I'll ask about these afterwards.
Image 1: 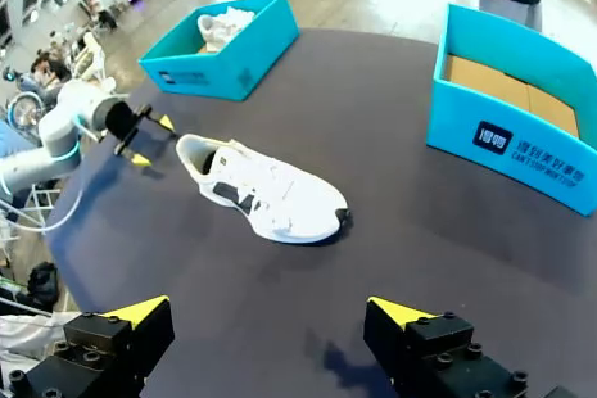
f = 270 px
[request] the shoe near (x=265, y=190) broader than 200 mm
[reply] nope
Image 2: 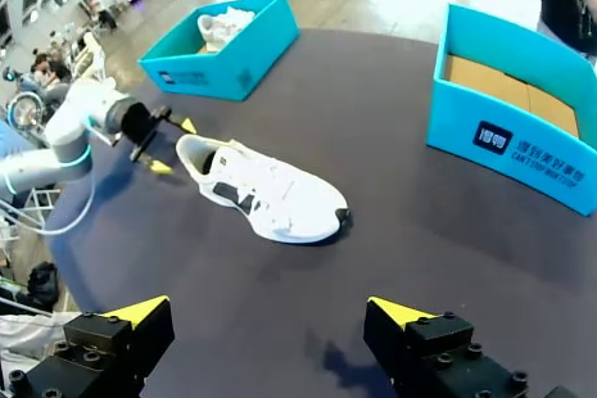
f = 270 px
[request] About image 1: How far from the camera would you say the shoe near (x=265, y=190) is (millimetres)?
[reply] 379
